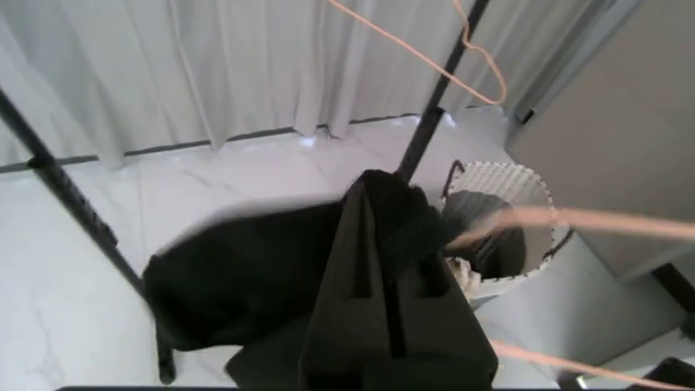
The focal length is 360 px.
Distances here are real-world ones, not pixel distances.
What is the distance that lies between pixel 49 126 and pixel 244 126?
0.683 meters

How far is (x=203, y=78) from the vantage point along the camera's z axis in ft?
4.218

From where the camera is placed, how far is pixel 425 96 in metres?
1.793

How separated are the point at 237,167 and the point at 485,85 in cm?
136.9

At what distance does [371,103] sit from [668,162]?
1.187m

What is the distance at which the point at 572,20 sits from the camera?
160.0 cm

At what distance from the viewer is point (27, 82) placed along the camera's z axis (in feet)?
3.569

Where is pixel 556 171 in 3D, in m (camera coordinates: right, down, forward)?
(0.999, -0.127, 1.664)

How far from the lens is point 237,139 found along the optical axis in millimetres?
1581

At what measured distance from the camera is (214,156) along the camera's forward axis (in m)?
1.507

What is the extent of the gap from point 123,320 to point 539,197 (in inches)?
53.62

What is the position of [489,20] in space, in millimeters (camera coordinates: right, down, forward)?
(611, -755, 1491)

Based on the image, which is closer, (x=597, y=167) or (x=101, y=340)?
(x=101, y=340)

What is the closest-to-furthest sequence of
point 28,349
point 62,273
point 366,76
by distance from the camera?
1. point 28,349
2. point 62,273
3. point 366,76

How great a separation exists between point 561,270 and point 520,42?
1.081m

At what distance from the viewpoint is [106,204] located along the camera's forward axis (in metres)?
1.297

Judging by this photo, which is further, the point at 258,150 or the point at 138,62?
the point at 258,150

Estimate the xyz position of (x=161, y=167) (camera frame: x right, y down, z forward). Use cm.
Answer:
(-74.6, -12.2, 142.9)

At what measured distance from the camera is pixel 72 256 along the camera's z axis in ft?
3.835

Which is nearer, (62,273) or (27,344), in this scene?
(27,344)

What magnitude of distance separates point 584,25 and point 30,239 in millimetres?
2355

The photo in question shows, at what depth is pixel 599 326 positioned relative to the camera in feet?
4.495

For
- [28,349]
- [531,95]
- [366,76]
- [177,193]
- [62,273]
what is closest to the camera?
[28,349]
